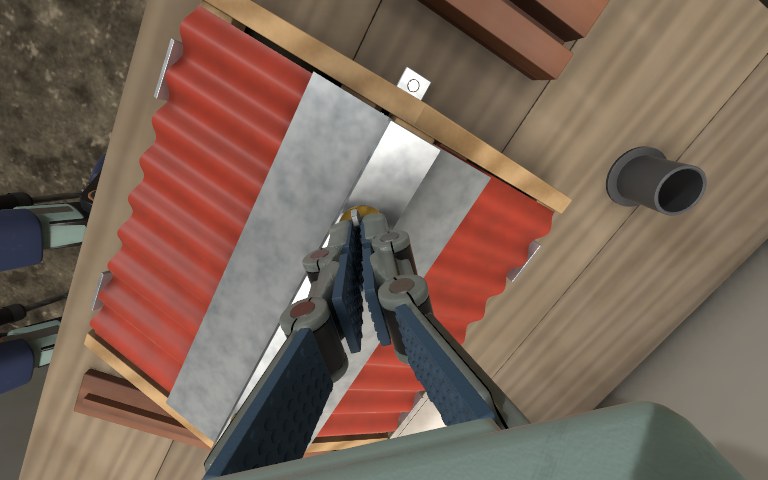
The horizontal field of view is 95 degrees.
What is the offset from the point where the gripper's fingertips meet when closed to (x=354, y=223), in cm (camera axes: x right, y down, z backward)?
(-0.4, -1.5, -0.5)

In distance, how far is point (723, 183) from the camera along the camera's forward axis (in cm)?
33.6

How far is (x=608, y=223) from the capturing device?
0.35 m

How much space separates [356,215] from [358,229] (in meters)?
0.01

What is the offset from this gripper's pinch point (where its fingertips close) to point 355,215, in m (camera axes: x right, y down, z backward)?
(-0.004, -0.019, -0.003)

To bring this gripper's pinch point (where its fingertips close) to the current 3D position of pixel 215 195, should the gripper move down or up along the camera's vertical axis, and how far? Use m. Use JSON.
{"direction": "up", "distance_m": 0.038}

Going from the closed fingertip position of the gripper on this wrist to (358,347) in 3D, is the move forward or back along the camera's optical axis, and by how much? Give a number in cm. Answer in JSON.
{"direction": "back", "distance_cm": 4.6}

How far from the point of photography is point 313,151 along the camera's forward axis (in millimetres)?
213

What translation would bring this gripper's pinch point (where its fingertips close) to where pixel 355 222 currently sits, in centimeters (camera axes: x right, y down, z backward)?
(-0.4, -1.5, -0.4)

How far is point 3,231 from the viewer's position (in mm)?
490

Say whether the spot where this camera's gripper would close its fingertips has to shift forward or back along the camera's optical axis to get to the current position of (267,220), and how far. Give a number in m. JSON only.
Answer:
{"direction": "forward", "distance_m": 0.061}

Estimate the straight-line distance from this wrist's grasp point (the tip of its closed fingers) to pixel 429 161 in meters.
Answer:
0.06

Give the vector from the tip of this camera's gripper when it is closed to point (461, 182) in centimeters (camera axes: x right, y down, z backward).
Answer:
(6.0, -4.4, -5.6)

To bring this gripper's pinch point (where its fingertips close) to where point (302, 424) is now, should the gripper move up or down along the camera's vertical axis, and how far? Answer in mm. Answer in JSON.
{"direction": "down", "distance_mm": 42}

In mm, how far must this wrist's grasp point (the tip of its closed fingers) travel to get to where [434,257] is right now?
95

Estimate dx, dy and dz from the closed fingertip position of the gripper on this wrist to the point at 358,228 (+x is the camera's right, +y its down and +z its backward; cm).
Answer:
(-0.3, -1.3, -1.6)

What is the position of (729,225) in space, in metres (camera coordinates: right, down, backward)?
(0.348, -0.015, -0.354)

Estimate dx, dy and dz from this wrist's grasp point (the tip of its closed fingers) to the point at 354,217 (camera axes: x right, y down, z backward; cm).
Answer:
(-0.4, -1.8, -0.3)
